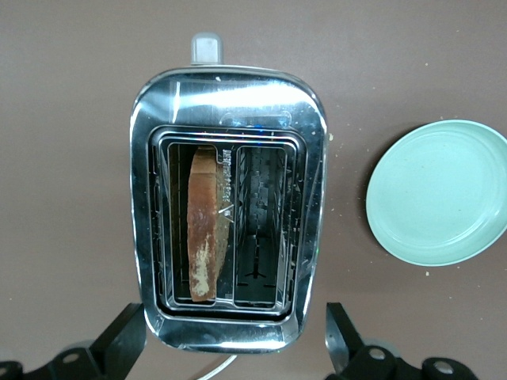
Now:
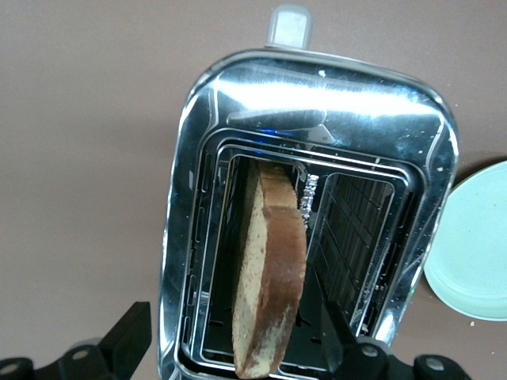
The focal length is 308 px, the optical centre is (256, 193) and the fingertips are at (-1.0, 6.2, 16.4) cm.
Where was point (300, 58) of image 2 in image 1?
[202, 70]
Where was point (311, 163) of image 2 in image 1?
[227, 142]
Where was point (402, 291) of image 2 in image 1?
[310, 228]
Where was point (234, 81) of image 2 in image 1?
[161, 92]
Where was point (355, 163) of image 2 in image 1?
[258, 138]
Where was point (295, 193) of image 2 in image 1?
[215, 164]
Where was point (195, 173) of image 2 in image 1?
[145, 160]
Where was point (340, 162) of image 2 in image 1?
[247, 138]
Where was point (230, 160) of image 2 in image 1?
[167, 147]
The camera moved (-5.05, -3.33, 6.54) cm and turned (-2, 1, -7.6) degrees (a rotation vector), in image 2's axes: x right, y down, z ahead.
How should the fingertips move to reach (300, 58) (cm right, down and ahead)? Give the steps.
In image 1: (202, 70)
Lens distortion: small
Corrected for the turn = (202, 70) rotated by (2, -1, 7.6) degrees = (213, 50)
Shift in x = 213 - 300 = -87 px
Pixels from centre = 213 - 256 = -43 px
Depth = (focal length * move right - pixels from centre * move ahead) / shift = (308 * (-5.05) - (-43) * 6.54) / (-87) = (-1555.4 - (-281.22)) / (-87) = -1274.18 / (-87) = 14.6 cm
Right of the camera = (x - centre x) * depth / focal length = (300 - 256) * 14.6 / 308 = 2.1 cm
Down from the camera = (y - centre y) * depth / focal length = (58 - 193) * 14.6 / 308 = -6.4 cm
From the fingertips = (right, down, depth) - fingertips = (2.1, -6.4, 14.6) - (-1.0, 6.2, 16.4) = (3.1, -12.6, -1.8) cm
Between the fingers? no
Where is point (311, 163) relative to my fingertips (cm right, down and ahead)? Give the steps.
In image 1: (227, 142)
Lens distortion: small
Corrected for the turn = (227, 142) rotated by (2, -1, 7.6) degrees = (229, 127)
Shift in x = 229 - 311 = -82 px
Pixels from centre = 229 - 256 = -27 px
Depth = (focal length * move right - pixels from centre * move ahead) / shift = (308 * (-5.05) - (-27) * 6.54) / (-82) = (-1555.4 - (-176.58)) / (-82) = -1378.82 / (-82) = 16.8 cm
Right of the camera = (x - centre x) * depth / focal length = (311 - 256) * 16.8 / 308 = 3.0 cm
Down from the camera = (y - centre y) * depth / focal length = (163 - 193) * 16.8 / 308 = -1.6 cm
From the fingertips = (right, down, depth) - fingertips = (3.0, -1.6, 16.8) - (-1.0, 6.2, 16.4) = (4.0, -7.8, 0.4) cm
Between the fingers? no
